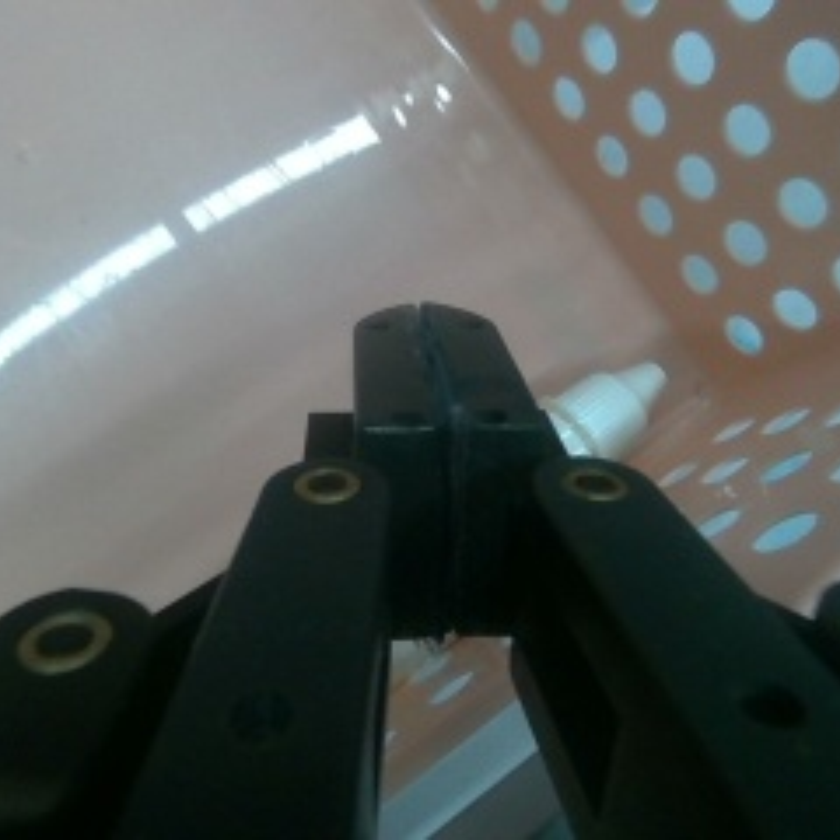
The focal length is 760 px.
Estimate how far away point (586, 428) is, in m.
0.142
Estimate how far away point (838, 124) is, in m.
0.111
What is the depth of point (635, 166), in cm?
15.1
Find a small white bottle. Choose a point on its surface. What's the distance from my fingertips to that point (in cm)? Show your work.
Where the fingertips would meet: at (412, 387), depth ≈ 10.8 cm
Small white bottle: at (607, 393), depth ≈ 14.6 cm
Ahead = object depth − fingertip depth = 14.6 − 10.8 = 3.8 cm
Right of the fingertips ≈ 3.9 cm
Down from the fingertips ≈ -0.1 cm
Distance = √(ahead² + right² + down²) = √(3.8² + 3.9² + (-0.1)²) = 5.4 cm
